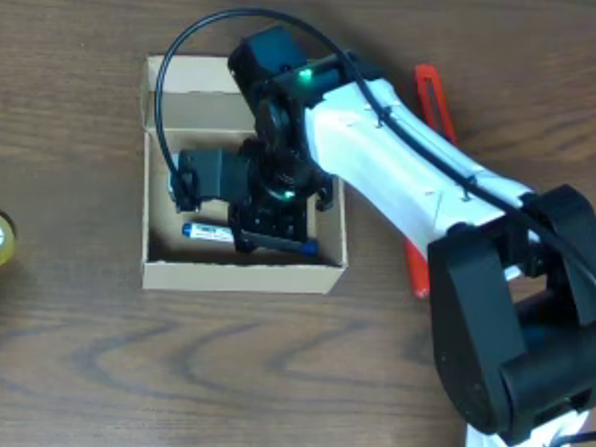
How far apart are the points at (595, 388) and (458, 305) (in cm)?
10.7
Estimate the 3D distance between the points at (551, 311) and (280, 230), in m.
0.314
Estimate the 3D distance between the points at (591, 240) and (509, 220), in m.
0.044
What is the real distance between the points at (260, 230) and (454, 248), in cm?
31.9
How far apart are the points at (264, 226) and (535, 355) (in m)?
0.330
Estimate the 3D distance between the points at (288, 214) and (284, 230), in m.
0.015
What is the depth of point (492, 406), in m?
0.507
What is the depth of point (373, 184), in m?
0.604
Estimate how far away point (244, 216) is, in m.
0.808
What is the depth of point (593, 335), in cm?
51.3
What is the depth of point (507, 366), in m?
0.506
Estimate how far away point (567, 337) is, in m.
0.512
